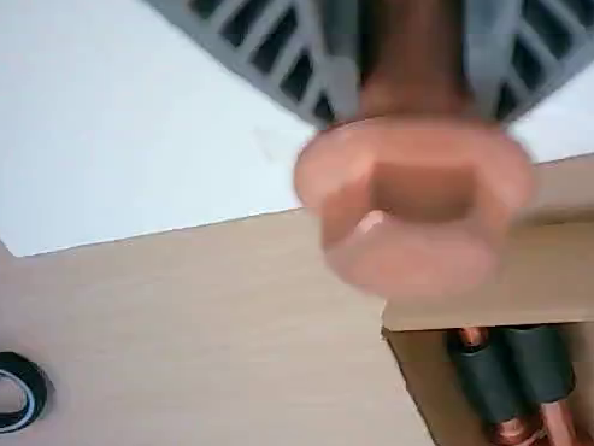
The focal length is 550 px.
**What's the depth to the spot at pixel (x=222, y=402)?**
33.8 cm

**Could you work out the distance between the spot at pixel (x=280, y=327) and the spot at pixel (x=17, y=341)?**
18.2 cm

**Does the gap between the lens and the spot at pixel (x=237, y=400) exceed 80 cm?**
no

